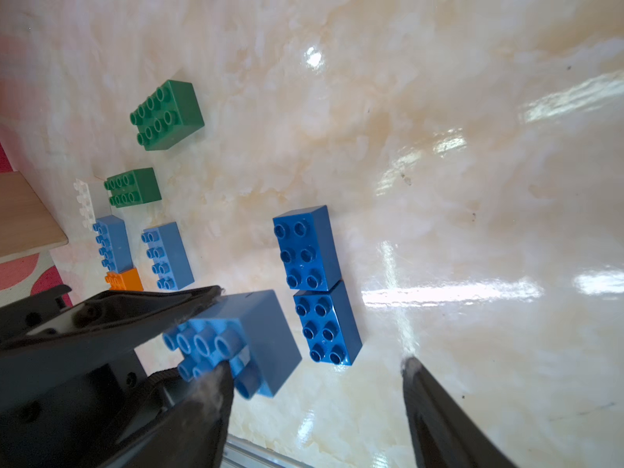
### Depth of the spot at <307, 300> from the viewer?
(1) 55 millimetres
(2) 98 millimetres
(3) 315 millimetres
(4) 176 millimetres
4

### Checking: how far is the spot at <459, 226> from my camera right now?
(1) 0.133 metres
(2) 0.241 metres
1

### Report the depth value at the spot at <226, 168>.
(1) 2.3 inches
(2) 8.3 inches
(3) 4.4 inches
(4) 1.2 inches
2

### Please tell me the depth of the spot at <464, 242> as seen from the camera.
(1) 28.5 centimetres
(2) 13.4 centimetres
2

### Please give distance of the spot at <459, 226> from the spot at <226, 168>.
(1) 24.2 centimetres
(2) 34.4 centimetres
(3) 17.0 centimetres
3

